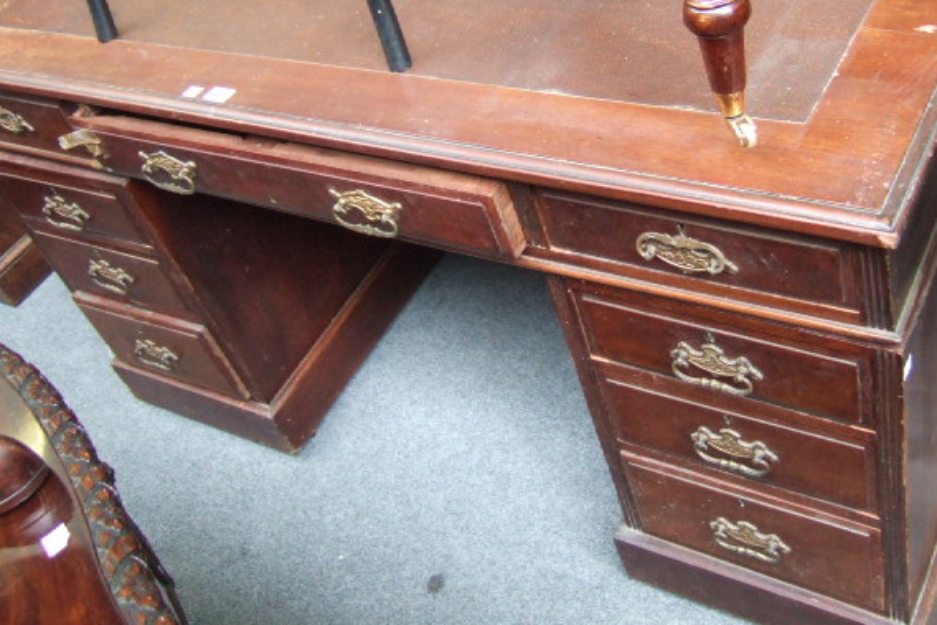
Let me know the length of the brass hardware at [683, 253]. [m]
Answer:
Approximately 0.1m.
Longest side of the pedestal drawer at [315, 185] — how long? [m]
Answer:
Roughly 0.5m at its longest.
Quick one: depth of the pedestal drawer at [315, 185]? [m]
Answer:
I'd estimate 1.9m.
For this image, determine the depth of the brass hardware at [683, 253]. [m]
Answer:
Maybe 1.7m.
